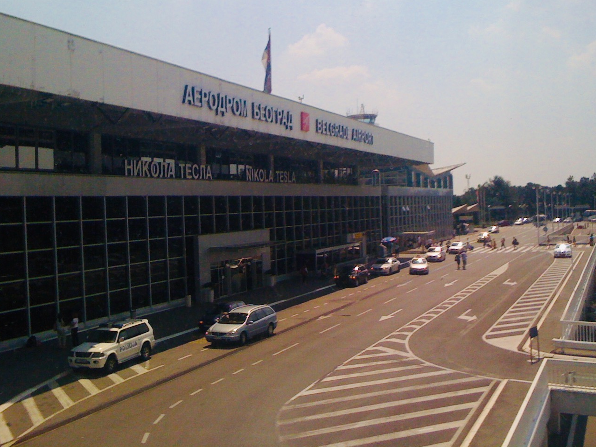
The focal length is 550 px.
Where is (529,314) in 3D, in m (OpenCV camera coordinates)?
(11.86, 4.65, 28.79)

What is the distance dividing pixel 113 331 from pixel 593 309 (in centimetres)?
3641

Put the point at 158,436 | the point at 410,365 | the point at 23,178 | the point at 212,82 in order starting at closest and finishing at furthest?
the point at 158,436 < the point at 410,365 < the point at 23,178 < the point at 212,82

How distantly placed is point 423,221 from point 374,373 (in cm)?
6169

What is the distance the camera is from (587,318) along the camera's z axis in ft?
123

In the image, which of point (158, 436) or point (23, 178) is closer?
point (158, 436)

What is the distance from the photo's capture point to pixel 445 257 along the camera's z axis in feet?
207

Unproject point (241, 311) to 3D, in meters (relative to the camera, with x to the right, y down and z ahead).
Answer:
(-2.51, 3.91, 24.66)

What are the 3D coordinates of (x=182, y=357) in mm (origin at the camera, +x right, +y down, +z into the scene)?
(-4587, 5316, 22037)

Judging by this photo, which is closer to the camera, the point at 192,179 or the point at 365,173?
the point at 192,179

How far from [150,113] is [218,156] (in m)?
11.7

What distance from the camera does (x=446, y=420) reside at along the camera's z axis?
45.5 ft

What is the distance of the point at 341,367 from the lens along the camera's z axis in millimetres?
19391

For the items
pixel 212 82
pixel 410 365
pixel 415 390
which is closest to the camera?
pixel 415 390

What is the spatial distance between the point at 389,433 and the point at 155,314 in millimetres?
20637

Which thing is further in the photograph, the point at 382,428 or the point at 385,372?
the point at 385,372

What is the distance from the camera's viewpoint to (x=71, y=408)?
1600 centimetres

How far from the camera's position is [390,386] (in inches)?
665

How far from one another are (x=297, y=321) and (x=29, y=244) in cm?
1347

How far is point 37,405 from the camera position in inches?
642

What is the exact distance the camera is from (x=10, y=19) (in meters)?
19.1

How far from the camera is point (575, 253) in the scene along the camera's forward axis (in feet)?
201

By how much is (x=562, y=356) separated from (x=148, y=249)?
20841mm
